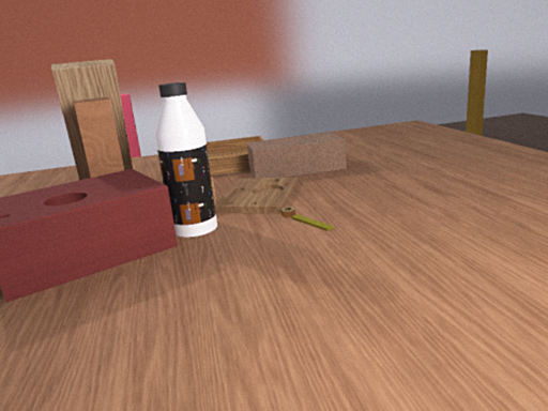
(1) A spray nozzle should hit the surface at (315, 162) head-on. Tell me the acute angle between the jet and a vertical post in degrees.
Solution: 90
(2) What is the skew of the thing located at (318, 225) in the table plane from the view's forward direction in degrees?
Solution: 38
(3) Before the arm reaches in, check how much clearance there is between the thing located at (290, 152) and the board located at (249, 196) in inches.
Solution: 0.4
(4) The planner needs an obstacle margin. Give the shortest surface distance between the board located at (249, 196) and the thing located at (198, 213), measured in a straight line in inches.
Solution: 0.9
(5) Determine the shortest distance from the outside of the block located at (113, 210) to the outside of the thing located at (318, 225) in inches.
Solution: 5.6
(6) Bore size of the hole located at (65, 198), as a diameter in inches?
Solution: 1.7
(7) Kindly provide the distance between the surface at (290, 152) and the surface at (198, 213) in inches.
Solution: 9.8
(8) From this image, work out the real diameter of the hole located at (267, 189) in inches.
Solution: 1.8
